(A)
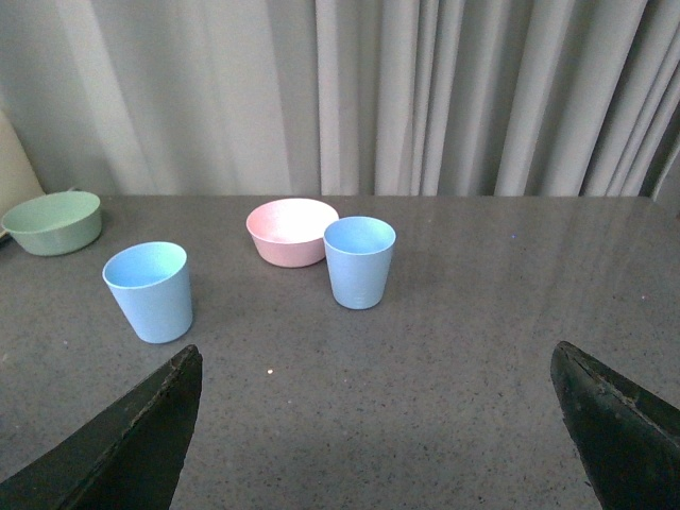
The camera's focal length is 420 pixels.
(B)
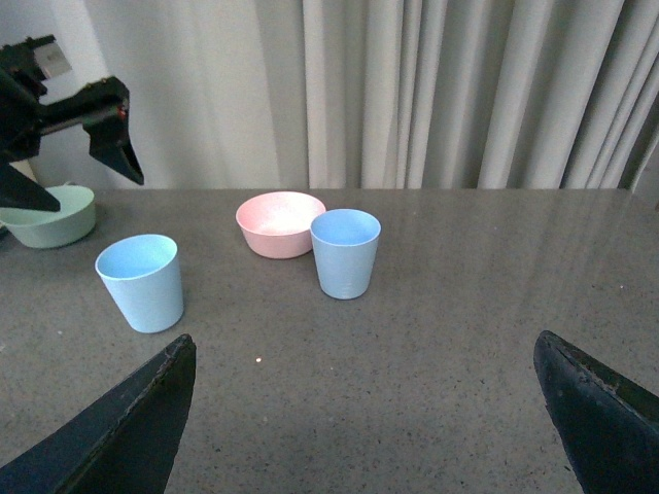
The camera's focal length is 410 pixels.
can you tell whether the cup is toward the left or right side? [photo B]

left

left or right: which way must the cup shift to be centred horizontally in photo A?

right

